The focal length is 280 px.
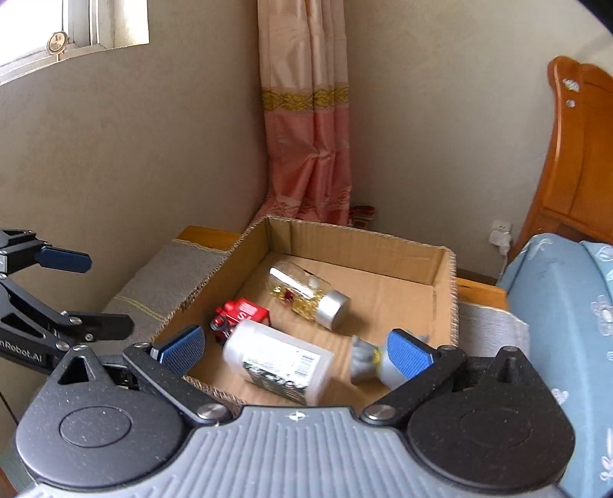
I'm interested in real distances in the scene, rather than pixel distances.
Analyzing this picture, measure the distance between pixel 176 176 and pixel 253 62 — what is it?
0.401 m

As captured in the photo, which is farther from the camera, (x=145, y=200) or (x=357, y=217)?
(x=357, y=217)

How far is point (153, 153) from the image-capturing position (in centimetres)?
45.1

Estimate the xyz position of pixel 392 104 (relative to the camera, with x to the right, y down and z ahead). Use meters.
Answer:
(0.325, -0.540, 0.826)

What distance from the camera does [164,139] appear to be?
1.523ft

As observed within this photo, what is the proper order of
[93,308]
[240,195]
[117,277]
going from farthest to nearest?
1. [240,195]
2. [117,277]
3. [93,308]

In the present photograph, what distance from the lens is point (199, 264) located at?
1.365ft

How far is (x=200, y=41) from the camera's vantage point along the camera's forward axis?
1.441ft

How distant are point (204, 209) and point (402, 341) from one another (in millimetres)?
609

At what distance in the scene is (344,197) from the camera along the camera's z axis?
88.9cm

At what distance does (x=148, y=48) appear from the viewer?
33.9 centimetres

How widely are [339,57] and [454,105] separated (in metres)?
0.432

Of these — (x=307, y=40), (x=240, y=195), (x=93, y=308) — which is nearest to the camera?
(x=93, y=308)

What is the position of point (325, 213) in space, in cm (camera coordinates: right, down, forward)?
(9.1, -15.4, 88.4)

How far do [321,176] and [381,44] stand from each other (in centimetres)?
52.7

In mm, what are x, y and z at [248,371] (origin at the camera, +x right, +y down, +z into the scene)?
(-38, 86, 215)

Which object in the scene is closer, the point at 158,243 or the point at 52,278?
the point at 52,278

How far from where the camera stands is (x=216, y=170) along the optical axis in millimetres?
643

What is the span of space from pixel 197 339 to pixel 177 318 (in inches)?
5.91

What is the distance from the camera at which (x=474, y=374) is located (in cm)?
7.7

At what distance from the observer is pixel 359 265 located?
1.240 feet

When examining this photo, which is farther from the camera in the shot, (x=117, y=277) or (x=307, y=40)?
(x=307, y=40)

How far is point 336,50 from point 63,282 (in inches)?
31.17
